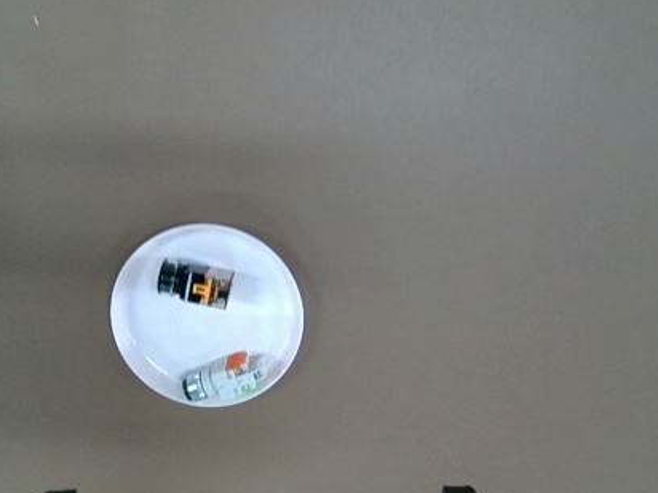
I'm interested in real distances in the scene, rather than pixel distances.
What's the spatial distance between the spot at (398, 377) and the spot at (99, 410)? Use a full sentence. -> The direct distance between the spot at (398, 377) and the spot at (99, 410) works out to 0.308 m.
From the camera, how far is the small white plate at (147, 329)? Use a full sentence. -> By my estimate, the small white plate at (147, 329) is 0.598 m from the camera.
Work out how far the spot at (644, 29) is from the camera's viewpoint. Use a full sentence. -> Looking through the camera, the spot at (644, 29) is about 0.556 m away.
what depth is the orange switch at (197, 283) at
Use a full sentence. -> In camera coordinates, the orange switch at (197, 283) has a depth of 0.557 m.
Find the depth of the spot at (237, 138). Use a full sentence. -> Measured from the camera, the spot at (237, 138) is 0.563 m away.
